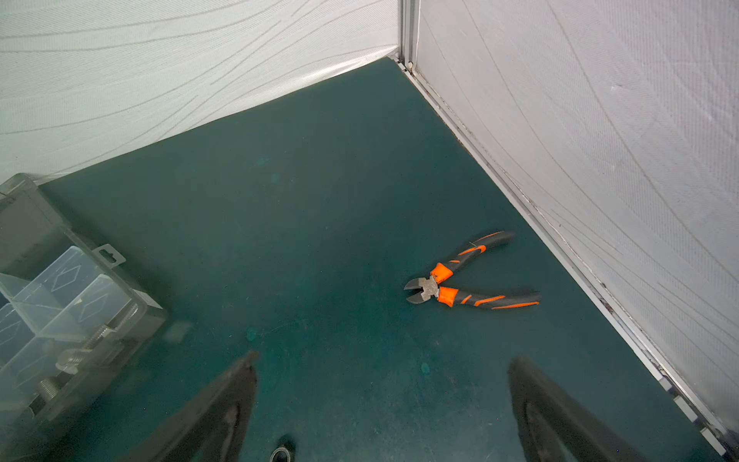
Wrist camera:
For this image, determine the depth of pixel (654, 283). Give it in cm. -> 30.1 centimetres.
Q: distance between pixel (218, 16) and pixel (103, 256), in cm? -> 35.6 centimetres.
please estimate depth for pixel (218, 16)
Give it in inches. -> 15.6 inches.
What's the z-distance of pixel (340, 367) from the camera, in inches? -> 11.7 inches.
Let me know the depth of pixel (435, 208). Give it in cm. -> 38.3 centimetres.
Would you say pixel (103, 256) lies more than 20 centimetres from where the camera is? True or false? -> True.
